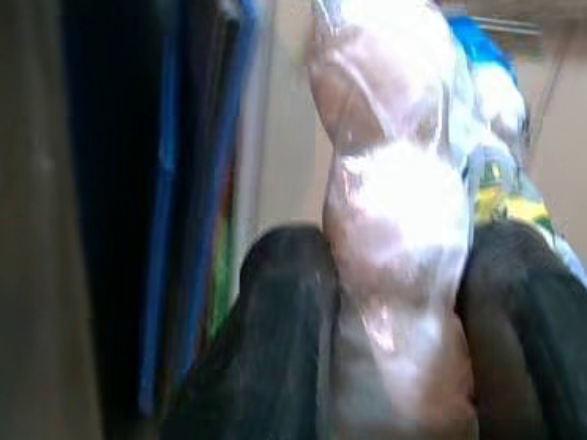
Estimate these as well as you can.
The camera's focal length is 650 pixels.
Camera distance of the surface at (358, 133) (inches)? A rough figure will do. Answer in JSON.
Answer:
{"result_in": 4}
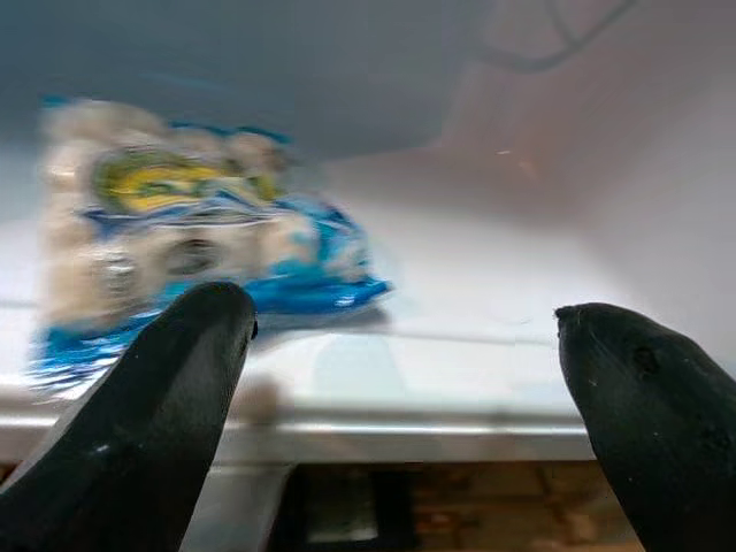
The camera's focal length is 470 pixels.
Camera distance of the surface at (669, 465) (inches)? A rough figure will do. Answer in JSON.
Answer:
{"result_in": 3}
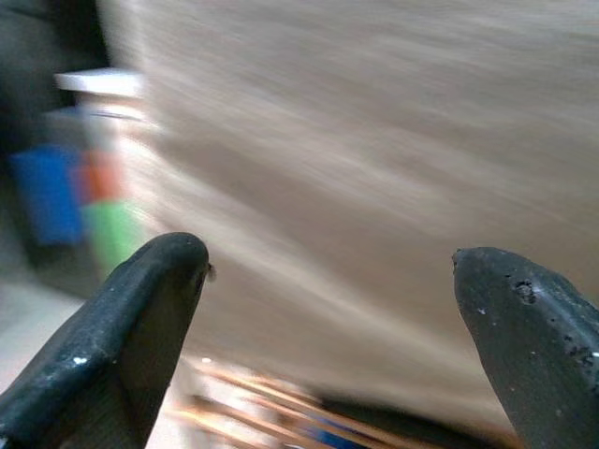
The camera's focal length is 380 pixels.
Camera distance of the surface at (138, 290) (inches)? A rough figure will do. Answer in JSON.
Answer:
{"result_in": 3}
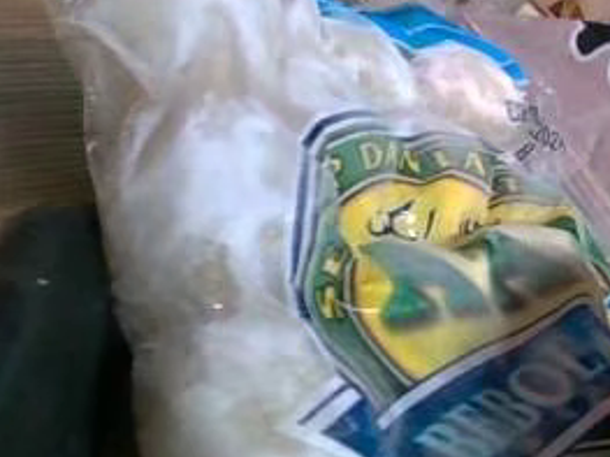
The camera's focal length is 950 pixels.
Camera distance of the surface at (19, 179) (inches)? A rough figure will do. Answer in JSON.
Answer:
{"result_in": 4}
